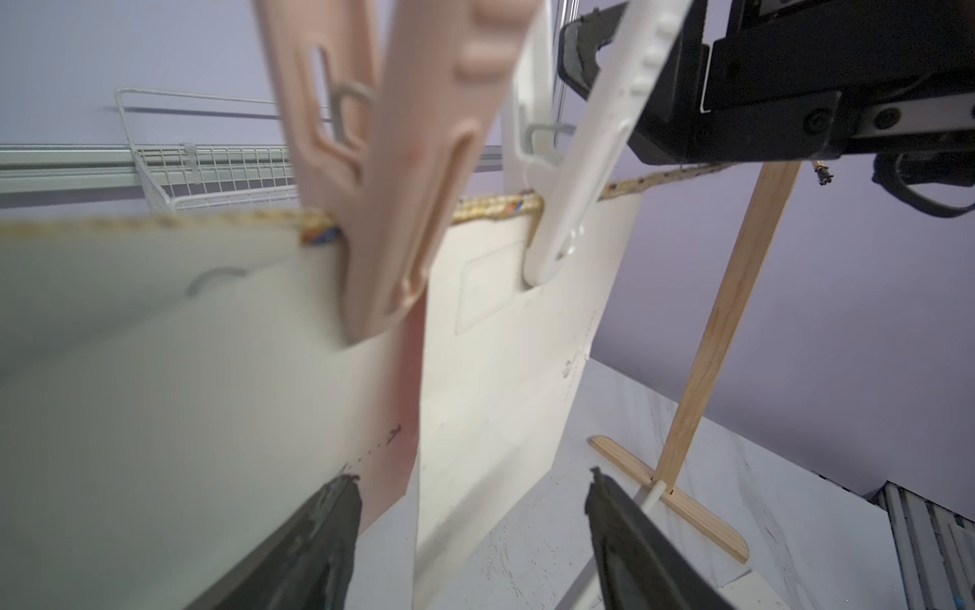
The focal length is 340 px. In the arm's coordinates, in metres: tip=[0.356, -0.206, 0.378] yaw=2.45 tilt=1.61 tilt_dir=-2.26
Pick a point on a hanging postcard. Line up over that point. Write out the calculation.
Hanging postcard: at (501, 344)
Going straight down, the gripper lands at: (480, 493)
Gap right in the image ~ 0.003 m
Gap up in the image ~ 0.014 m
Image right, in the arm's axes = (cos(yaw), sin(yaw)) = (cos(2.45), sin(2.45)) = (-0.770, 0.638)
Image up, in the arm's axes = (-sin(yaw), cos(yaw)) = (-0.638, -0.770)
Move = gap right * image right + gap up * image up = 0.003 * (-0.770, 0.638) + 0.014 * (-0.638, -0.770) = (-0.011, -0.009) m
Target = tip + move = (0.356, -0.206) + (-0.011, -0.009) = (0.345, -0.215) m
Distance to move = sqrt((-0.011)**2 + (-0.009)**2) = 0.014 m
Lined up before the move (within 0.02 m)? 0.014 < 0.02, so yes
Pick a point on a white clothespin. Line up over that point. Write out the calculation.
White clothespin: at (575, 174)
Going straight down, the gripper lands at: (480, 493)
Gap right in the image ~ 0.013 m
Gap up in the image ~ 0.008 m
Image right, in the arm's axes = (cos(yaw), sin(yaw)) = (cos(2.45), sin(2.45)) = (-0.770, 0.638)
Image up, in the arm's axes = (-sin(yaw), cos(yaw)) = (-0.638, -0.770)
Move = gap right * image right + gap up * image up = 0.013 * (-0.770, 0.638) + 0.008 * (-0.638, -0.770) = (-0.015, 0.002) m
Target = tip + move = (0.356, -0.206) + (-0.015, 0.002) = (0.341, -0.204) m
Distance to move = sqrt((-0.015)**2 + 0.002**2) = 0.015 m
Lined up before the move (within 0.02 m)? 0.015 < 0.02, so yes
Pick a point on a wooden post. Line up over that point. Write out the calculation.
Wooden post: at (727, 316)
Going straight down, the gripper lands at: (480, 493)
Gap right in the image ~ 0.280 m
Gap up in the image ~ 0.269 m
Image right, in the arm's axes = (cos(yaw), sin(yaw)) = (cos(2.45), sin(2.45)) = (-0.770, 0.638)
Image up, in the arm's axes = (-sin(yaw), cos(yaw)) = (-0.638, -0.770)
Move = gap right * image right + gap up * image up = 0.280 * (-0.770, 0.638) + 0.269 * (-0.638, -0.770) = (-0.387, -0.028) m
Target = tip + move = (0.356, -0.206) + (-0.387, -0.028) = (-0.031, -0.234) m
Distance to move = sqrt((-0.387)**2 + (-0.028)**2) = 0.388 m
Lined up before the move (within 0.02 m)? 0.388 >= 0.02, so no
